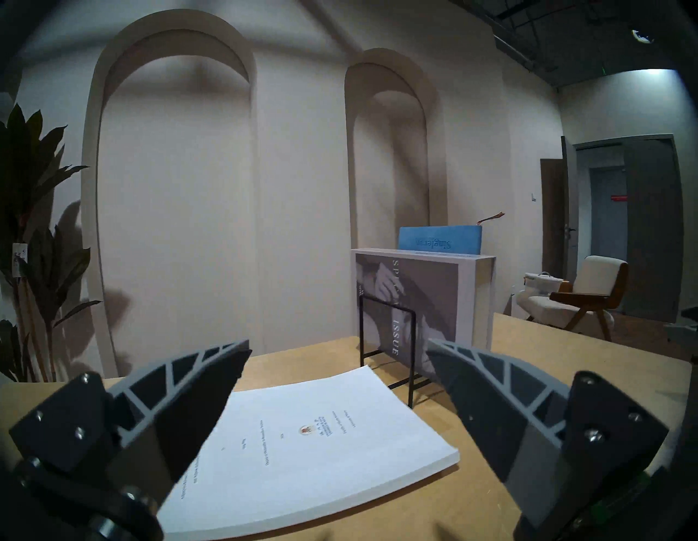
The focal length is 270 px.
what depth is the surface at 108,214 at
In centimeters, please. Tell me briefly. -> Estimated at 112.2 centimeters.
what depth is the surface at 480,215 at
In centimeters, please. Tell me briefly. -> Estimated at 201.1 centimeters.
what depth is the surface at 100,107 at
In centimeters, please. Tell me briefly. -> Estimated at 101.1 centimeters.
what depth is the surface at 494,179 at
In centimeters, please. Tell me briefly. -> Estimated at 206.9 centimeters.
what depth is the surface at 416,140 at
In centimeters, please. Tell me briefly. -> Estimated at 191.6 centimeters.
